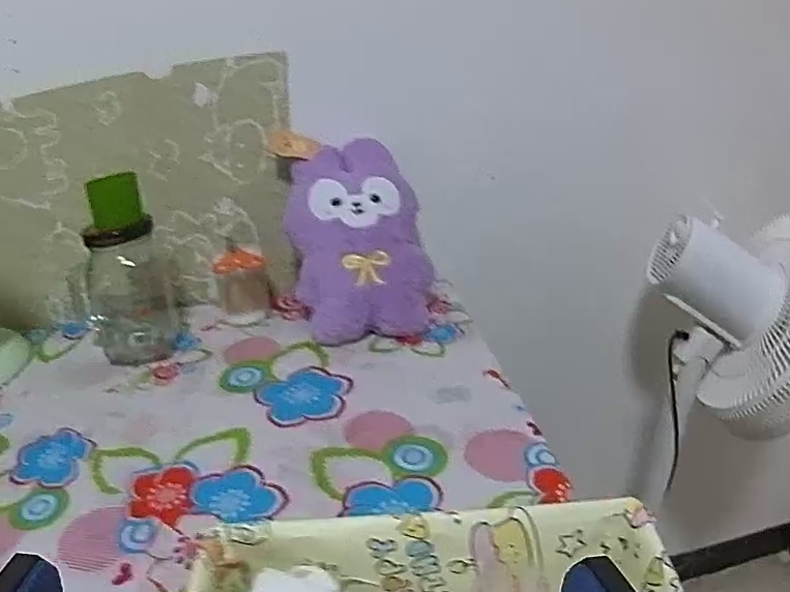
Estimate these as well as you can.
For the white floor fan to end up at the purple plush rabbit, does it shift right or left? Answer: left
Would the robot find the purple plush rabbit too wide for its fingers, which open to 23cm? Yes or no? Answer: no
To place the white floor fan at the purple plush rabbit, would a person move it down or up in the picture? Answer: up
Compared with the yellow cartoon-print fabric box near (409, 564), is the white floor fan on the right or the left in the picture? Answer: right
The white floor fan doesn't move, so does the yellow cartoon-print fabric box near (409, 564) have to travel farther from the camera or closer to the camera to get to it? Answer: farther
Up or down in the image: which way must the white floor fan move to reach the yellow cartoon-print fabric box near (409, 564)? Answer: down
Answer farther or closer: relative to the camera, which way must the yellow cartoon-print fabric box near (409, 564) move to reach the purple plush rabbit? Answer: farther
